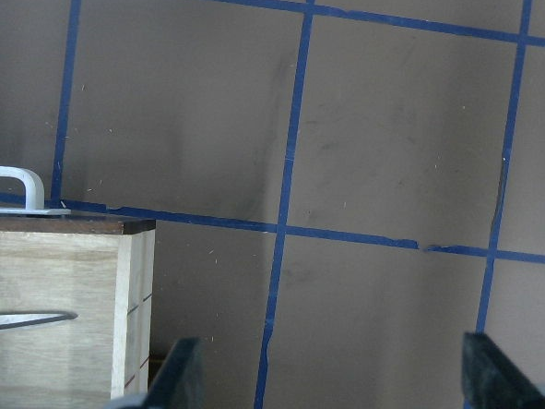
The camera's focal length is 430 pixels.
The lateral move that lines the hand up with the scissors at pixel column 11, row 320 is 9.4 inches left.
The axial distance from the jaws to the scissors at pixel column 11, row 320 is 6.7 inches.
